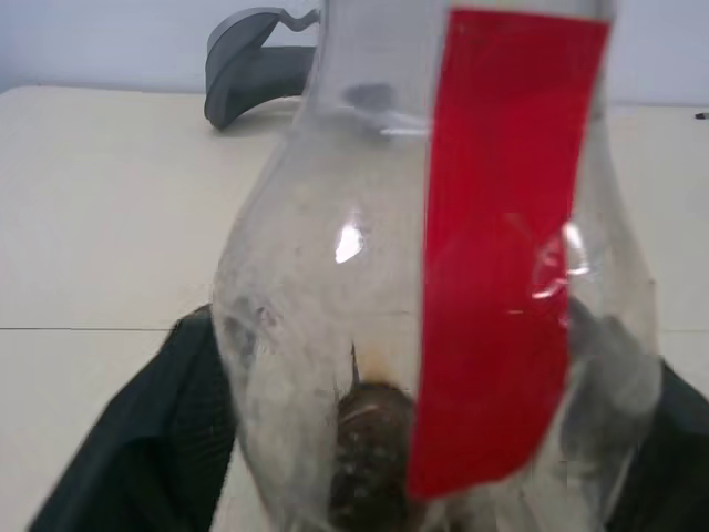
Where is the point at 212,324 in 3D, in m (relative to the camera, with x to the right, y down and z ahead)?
(-0.024, 0.010, 0.075)

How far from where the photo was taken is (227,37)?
1.292ft

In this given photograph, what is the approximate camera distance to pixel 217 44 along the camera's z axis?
40.5cm

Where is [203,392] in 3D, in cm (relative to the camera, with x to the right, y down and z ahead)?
(-2.3, 2.0, 6.9)

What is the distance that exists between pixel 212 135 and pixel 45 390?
27.8 centimetres

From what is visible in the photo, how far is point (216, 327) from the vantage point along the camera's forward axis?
7.5cm

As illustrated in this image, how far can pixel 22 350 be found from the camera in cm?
18.2

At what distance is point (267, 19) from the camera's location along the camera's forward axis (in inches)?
14.16

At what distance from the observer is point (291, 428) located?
7.2cm

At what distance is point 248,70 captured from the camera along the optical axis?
14.39 inches

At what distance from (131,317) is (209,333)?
5.91 inches

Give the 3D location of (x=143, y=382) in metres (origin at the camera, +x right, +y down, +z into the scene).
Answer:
(-0.031, 0.017, 0.065)

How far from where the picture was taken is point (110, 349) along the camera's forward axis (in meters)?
0.18

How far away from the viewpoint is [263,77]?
37.2 cm
